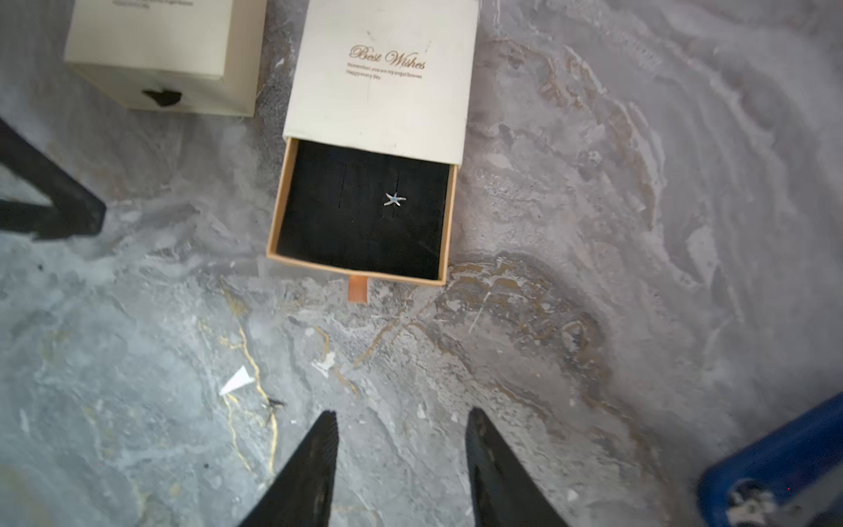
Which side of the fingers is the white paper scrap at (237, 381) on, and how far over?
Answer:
0.095 metres to the left.
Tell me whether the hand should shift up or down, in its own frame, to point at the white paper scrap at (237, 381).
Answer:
Down.
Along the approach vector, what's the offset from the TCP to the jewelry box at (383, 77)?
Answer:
~0.116 metres.
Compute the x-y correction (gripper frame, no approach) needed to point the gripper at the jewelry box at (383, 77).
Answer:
0.013 metres to the left, 0.099 metres up.
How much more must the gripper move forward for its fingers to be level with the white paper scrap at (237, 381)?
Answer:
~0.056 metres.
